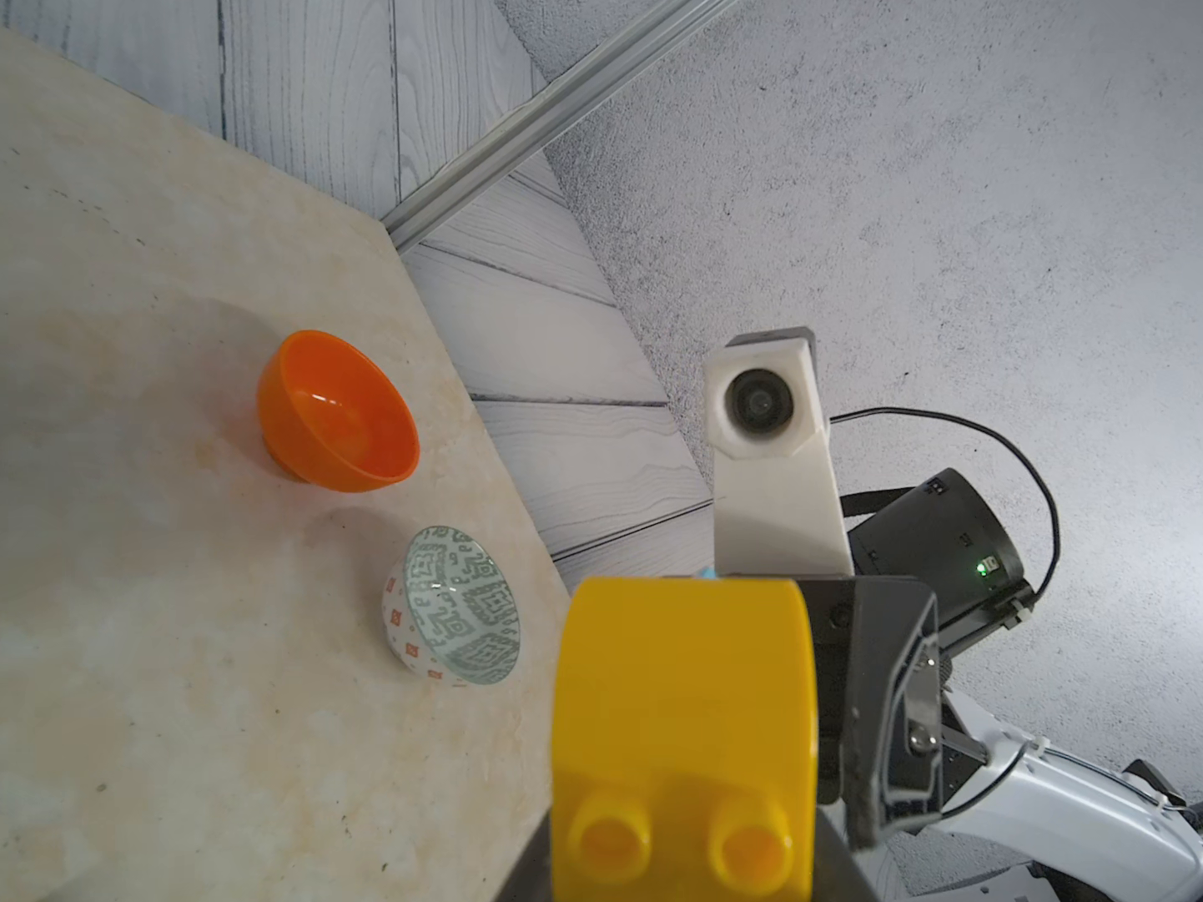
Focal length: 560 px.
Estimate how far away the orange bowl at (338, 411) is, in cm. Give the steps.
Real span ≈ 10.1 cm
Opposite edges: (285, 470), (383, 372)
Span in the image = √((383 - 285)² + (470 - 372)²) = 139 px
Distance from the camera = focal length × real span / span in the image = 560 × 10.1 / 139 = 40.7 cm
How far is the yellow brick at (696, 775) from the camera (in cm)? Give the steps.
Real span ≈ 3.3 cm
Opposite edges: (553, 774), (818, 776)
Span in the image = √((818 - 553)² + (776 - 774)²) = 265 px
Distance from the camera = focal length × real span / span in the image = 560 × 3.3 / 265 = 7.0 cm
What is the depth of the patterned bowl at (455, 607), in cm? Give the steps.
Real span ≈ 11.5 cm
Opposite edges: (452, 527), (452, 686)
Span in the image = 686 - 527 = 159 px
Distance from the camera = focal length × real span / span in the image = 560 × 11.5 / 159 = 40.5 cm
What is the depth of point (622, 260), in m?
0.682
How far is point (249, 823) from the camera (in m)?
0.269
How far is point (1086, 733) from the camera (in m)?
0.639
